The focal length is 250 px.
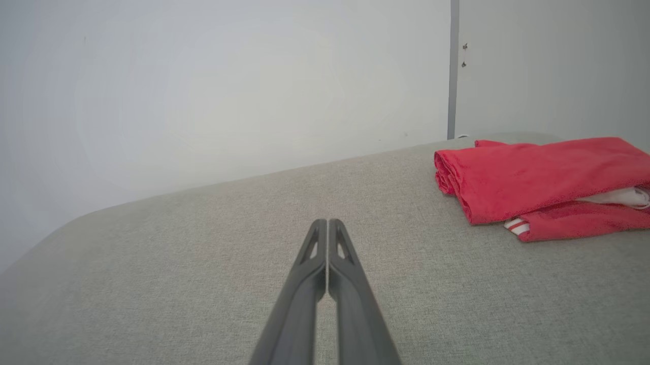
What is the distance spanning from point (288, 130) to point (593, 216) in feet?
1.799

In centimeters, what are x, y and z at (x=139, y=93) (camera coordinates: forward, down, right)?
(55.1, -20.0, -41.3)

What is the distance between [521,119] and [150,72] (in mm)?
878

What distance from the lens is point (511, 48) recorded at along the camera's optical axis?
1.732 ft

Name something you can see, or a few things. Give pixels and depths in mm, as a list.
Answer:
- garment [538,178]: 256 mm

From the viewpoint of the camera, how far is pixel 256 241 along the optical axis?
313 mm

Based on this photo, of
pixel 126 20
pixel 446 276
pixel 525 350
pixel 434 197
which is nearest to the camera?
pixel 525 350

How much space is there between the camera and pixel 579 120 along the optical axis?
602 mm

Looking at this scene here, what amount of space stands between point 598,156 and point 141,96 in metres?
0.788

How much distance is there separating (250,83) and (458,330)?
1.874 feet

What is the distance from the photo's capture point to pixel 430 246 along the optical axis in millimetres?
250

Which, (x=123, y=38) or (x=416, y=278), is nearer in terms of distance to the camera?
(x=416, y=278)

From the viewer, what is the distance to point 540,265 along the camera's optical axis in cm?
21.0

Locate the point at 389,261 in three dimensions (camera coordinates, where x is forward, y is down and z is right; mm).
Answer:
(246, 78, 65)

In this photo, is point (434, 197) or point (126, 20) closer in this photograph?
point (434, 197)

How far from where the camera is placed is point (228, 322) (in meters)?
0.233

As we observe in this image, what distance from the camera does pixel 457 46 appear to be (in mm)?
527

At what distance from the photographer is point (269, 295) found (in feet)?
0.803
